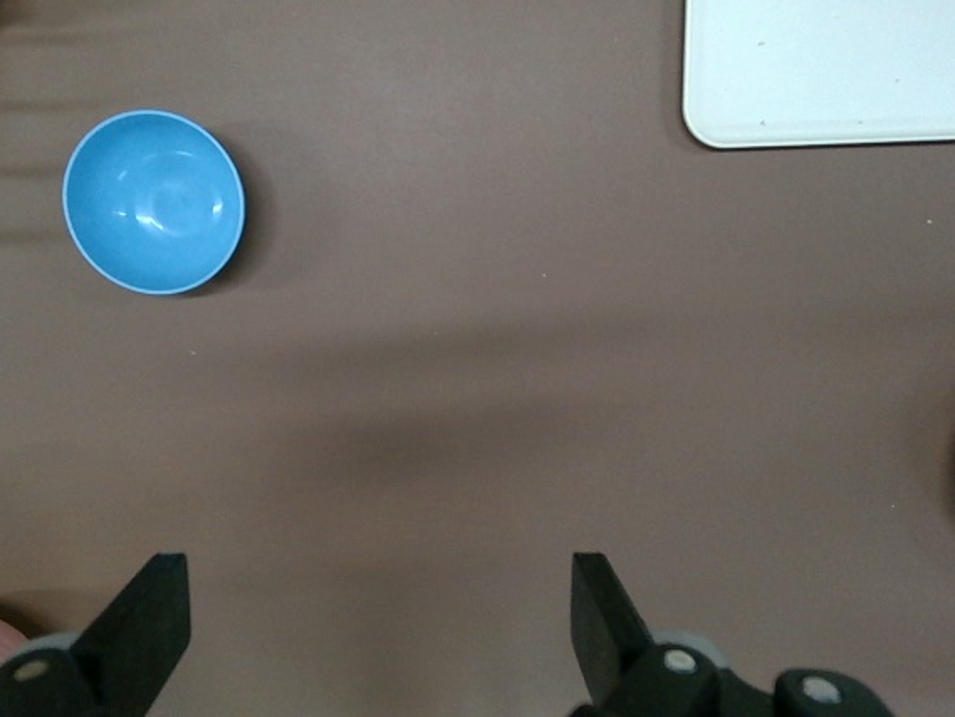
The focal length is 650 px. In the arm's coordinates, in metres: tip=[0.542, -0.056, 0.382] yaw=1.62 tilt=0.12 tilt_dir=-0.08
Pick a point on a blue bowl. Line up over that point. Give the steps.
Blue bowl: at (155, 209)
Going straight down, the gripper lands at: (418, 299)
Offset right in the picture ≈ -0.208 m
Offset up in the picture ≈ 0.078 m
Picture right, in the arm's axes = (cos(yaw), sin(yaw)) = (cos(1.62), sin(1.62)) = (-0.049, 0.999)
Picture up, in the arm's axes = (-sin(yaw), cos(yaw)) = (-0.999, -0.049)
Move = offset right × picture right + offset up × picture up = -0.208 × (-0.049, 0.999) + 0.078 × (-0.999, -0.049) = (-0.068, -0.212) m
Goal = tip + move = (0.542, -0.056) + (-0.068, -0.212) = (0.474, -0.268) m
Distance to move = √((-0.068)² + (-0.212)²) = 0.223 m
Lined up to begin with (within 0.02 m)? 0.223 ≥ 0.02, so no
